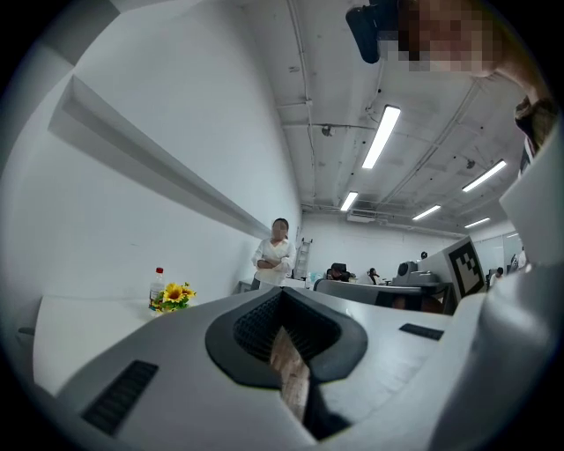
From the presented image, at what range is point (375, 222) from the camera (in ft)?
15.003

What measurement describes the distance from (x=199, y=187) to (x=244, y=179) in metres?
0.381

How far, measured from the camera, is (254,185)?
1.224 m

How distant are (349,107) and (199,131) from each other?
1.950m

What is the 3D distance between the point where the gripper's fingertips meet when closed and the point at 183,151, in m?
0.713

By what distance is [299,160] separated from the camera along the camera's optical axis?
2662 mm

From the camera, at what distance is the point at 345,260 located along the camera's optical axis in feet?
14.639

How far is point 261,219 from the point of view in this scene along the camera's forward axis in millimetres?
1483

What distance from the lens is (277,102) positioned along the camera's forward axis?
1.454 m

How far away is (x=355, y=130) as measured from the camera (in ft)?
5.686

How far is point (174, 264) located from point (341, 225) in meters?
5.128

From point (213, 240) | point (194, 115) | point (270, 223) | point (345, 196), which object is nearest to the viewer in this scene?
point (194, 115)

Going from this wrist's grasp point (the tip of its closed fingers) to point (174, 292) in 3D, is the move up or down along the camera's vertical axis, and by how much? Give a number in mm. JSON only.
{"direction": "down", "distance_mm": 236}

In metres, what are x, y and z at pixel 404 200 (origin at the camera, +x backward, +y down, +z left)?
(-3.307, -0.731, -3.888)

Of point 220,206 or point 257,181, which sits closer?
point 220,206

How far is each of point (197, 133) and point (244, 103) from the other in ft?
1.976

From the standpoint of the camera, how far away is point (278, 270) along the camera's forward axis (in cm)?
121.1

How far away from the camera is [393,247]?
414.9 cm

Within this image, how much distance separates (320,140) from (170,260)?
2671 mm

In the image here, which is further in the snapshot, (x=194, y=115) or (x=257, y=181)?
(x=257, y=181)

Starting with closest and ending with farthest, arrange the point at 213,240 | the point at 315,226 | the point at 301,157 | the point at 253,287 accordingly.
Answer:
1. the point at 213,240
2. the point at 253,287
3. the point at 301,157
4. the point at 315,226

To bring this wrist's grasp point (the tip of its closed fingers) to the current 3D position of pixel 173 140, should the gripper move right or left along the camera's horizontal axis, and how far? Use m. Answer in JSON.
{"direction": "left", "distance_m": 0.476}

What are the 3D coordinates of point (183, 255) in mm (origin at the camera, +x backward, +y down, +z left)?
(-727, 209, 624)

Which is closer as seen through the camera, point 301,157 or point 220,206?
point 220,206

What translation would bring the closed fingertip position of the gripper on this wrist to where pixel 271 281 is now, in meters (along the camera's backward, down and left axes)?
(-1.111, 0.509, 0.100)

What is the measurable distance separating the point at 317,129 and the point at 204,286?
8.520 ft

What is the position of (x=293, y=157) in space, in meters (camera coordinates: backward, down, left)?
(-2.571, -1.369, -0.239)
